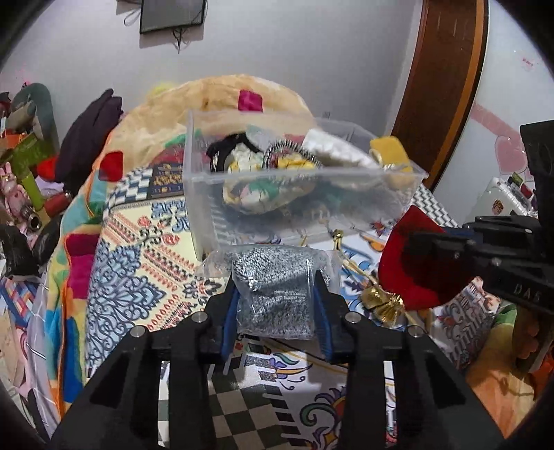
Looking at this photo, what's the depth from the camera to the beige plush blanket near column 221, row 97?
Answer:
about 566 mm
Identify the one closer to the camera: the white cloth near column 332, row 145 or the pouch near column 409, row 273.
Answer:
the pouch
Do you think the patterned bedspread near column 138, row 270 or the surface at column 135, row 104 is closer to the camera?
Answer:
the patterned bedspread near column 138, row 270
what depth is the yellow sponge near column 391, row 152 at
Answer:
about 215 mm
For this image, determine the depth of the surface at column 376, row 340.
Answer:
about 62 mm
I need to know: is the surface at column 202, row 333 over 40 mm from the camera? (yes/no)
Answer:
yes
